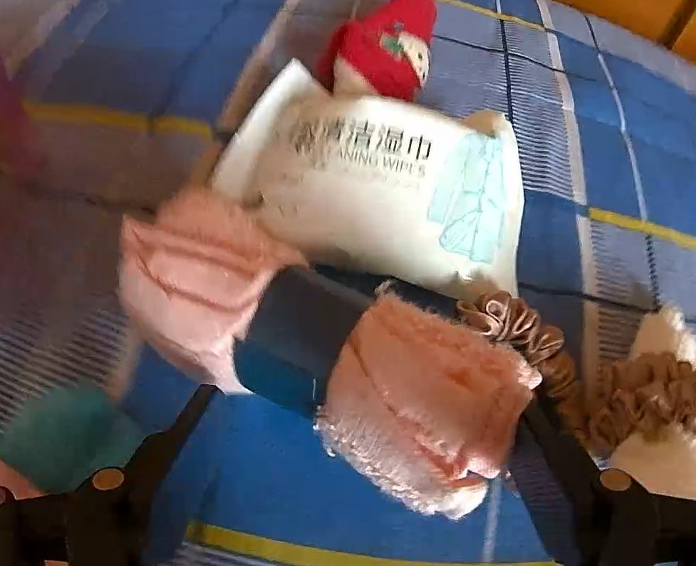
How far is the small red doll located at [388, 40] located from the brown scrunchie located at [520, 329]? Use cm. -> About 12.8 centimeters.
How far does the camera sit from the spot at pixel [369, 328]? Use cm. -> It's roughly 10.0 centimeters from the lens.
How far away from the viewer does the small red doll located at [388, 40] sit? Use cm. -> That's 16.5 centimeters.
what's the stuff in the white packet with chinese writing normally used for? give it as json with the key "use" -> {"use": "wiping and cleaning things"}
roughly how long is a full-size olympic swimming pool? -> an olympic swimming pool is 50 metres long.
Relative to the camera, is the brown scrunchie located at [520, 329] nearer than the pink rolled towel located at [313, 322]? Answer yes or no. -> No
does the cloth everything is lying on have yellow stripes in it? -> yes, it does
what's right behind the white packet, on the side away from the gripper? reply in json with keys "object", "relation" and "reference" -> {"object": "small red doll", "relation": "behind", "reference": "white packet"}
